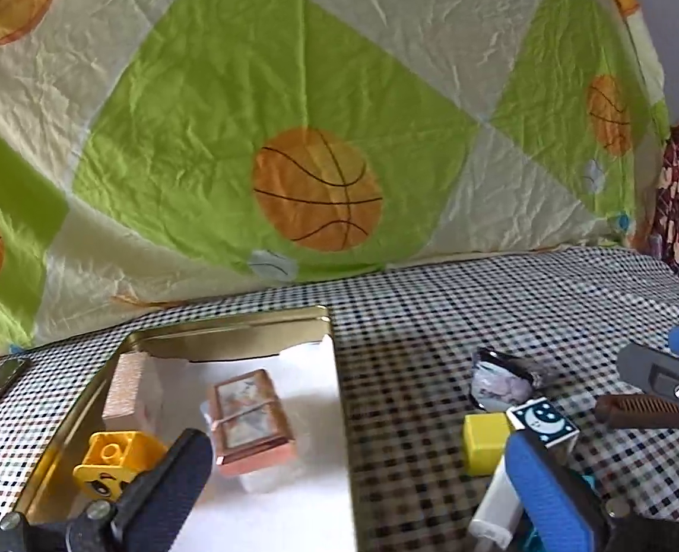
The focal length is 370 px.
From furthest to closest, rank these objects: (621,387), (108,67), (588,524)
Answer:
(108,67)
(621,387)
(588,524)

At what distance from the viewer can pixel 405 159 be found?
17.45 inches

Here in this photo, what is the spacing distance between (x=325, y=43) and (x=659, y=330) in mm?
518

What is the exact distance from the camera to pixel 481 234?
1.668 feet

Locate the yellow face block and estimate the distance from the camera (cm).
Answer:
(114, 461), 16.1 cm

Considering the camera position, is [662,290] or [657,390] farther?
[662,290]

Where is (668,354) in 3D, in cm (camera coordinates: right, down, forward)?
(14.0, 2.7, 10.4)

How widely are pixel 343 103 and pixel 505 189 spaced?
0.265m

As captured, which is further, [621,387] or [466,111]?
[466,111]

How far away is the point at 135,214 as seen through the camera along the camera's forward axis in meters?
0.394

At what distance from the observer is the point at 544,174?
49.4cm

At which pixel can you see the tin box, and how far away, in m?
(224, 333), 0.319 m

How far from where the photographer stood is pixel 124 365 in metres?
0.248

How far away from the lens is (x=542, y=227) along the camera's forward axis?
52.3cm

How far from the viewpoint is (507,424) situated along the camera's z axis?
185 millimetres

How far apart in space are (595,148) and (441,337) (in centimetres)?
48.6

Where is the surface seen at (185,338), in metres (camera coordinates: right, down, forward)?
(-0.147, 0.055, 0.320)

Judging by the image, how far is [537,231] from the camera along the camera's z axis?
52.4cm

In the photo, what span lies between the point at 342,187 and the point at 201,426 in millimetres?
312
